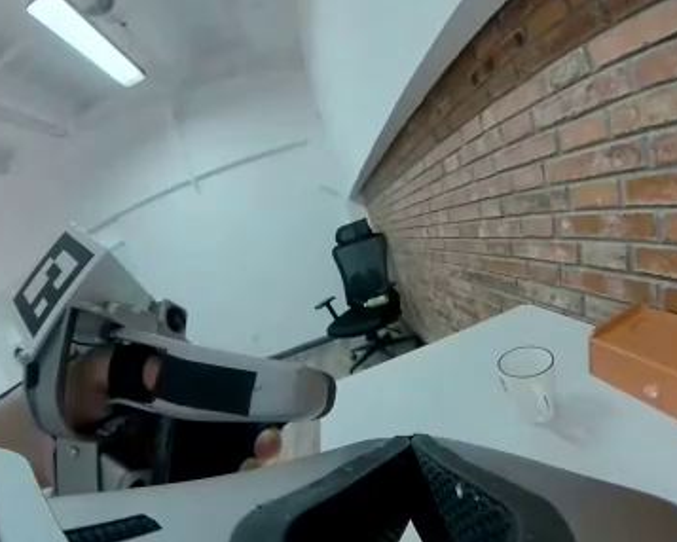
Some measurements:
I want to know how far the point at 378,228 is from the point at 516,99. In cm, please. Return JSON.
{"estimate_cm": 201.1}
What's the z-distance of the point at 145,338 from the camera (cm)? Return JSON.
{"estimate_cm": 12.2}
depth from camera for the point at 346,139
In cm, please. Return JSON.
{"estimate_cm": 186.1}
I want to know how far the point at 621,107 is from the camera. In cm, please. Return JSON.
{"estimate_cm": 27.0}
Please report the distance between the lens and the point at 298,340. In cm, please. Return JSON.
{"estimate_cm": 303.9}
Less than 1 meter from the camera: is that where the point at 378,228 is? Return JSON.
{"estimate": false}
